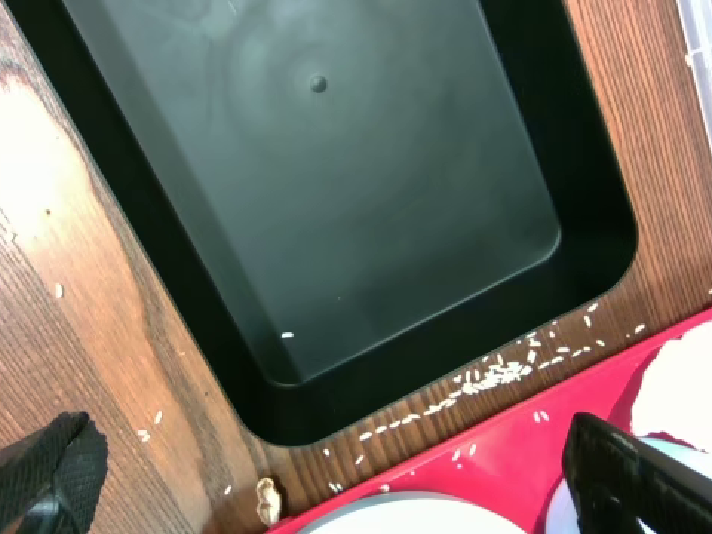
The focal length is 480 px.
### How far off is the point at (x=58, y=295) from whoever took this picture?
Looks like 212 mm.

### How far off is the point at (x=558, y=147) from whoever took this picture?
Looks like 223 mm.

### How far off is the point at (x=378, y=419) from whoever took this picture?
Looks like 249 mm.

